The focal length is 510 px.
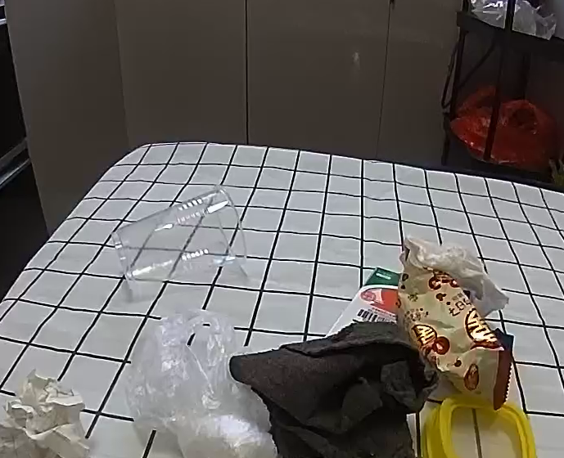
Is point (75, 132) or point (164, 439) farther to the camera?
point (75, 132)

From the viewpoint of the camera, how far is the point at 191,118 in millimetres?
1375

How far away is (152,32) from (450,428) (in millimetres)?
1270

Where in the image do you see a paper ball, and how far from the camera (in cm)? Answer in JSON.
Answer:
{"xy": [37, 424], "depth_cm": 22.2}

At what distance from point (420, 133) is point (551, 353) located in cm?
104.8

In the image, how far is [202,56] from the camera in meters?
1.29

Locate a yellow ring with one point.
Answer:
(479, 440)

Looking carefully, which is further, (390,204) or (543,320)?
(390,204)

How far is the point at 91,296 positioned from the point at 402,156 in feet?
3.66

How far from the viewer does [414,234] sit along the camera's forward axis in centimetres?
48.2

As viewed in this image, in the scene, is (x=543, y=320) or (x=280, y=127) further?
(x=280, y=127)

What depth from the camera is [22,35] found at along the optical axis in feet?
2.73

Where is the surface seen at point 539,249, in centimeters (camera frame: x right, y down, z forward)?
(26.7, 1.0, 47.7)

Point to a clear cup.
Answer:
(188, 240)

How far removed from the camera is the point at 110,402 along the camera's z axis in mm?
285

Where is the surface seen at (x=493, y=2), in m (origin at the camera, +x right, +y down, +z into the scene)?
(0.430, -0.485, 0.902)

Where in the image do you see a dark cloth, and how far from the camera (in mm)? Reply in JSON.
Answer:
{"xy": [348, 403], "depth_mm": 247}

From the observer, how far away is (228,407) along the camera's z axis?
0.806 ft

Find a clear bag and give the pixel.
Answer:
(200, 411)

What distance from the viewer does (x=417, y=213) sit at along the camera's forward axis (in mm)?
522

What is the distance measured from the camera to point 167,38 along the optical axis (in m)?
1.27

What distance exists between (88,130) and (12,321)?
0.92 m

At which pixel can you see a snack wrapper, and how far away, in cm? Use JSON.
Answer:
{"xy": [446, 321], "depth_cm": 29.2}
